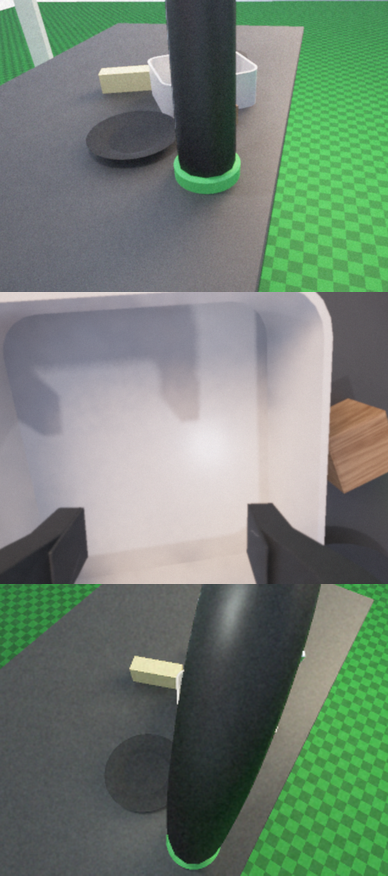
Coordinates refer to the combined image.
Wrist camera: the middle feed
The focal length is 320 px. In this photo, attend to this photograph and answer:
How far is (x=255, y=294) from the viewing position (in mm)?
146

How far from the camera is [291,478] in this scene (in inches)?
7.03

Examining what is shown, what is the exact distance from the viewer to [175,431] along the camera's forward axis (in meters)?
0.198

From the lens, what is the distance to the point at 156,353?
0.182 meters

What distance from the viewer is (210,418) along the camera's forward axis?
199 millimetres

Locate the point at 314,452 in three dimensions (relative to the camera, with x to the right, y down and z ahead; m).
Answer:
(0.056, 0.006, 0.148)

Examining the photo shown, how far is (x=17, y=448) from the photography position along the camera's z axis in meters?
0.180

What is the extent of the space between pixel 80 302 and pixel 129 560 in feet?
0.548

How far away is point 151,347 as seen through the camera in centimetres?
18.0

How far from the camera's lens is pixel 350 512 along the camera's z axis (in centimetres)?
24.0

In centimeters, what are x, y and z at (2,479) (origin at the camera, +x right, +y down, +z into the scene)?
(-9.5, 2.0, 15.9)

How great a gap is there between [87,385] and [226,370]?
0.267 feet
